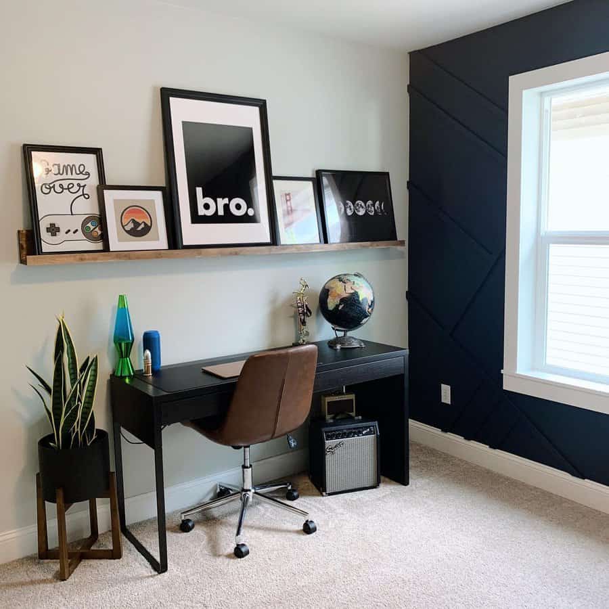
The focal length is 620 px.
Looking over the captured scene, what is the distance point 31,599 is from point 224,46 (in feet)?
8.24

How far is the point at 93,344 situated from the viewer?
2744mm

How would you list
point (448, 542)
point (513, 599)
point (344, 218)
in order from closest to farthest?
point (513, 599) < point (448, 542) < point (344, 218)

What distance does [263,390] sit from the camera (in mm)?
2582

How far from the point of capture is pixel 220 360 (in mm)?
3027

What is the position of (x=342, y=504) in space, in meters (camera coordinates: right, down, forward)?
(0.18, 0.97, 3.03)

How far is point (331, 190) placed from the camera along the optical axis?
3389mm

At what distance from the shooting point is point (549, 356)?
3.21 meters

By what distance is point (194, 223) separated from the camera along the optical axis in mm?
2900

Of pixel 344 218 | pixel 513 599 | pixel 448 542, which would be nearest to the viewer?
pixel 513 599

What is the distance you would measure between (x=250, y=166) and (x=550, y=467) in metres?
2.13

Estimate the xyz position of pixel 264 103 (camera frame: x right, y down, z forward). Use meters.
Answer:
(-0.20, -1.01, 3.11)

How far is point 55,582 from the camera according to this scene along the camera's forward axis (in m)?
2.41

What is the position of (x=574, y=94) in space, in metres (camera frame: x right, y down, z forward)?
(1.28, -1.00, 2.95)

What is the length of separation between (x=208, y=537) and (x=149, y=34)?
224 centimetres

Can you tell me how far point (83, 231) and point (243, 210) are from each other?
78 centimetres

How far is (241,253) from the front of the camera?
117 inches

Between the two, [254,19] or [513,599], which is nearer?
[513,599]

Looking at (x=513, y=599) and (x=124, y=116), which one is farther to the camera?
(x=124, y=116)

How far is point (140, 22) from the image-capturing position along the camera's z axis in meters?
2.75

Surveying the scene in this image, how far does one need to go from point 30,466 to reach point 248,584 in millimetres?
1052

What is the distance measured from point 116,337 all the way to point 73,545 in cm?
92
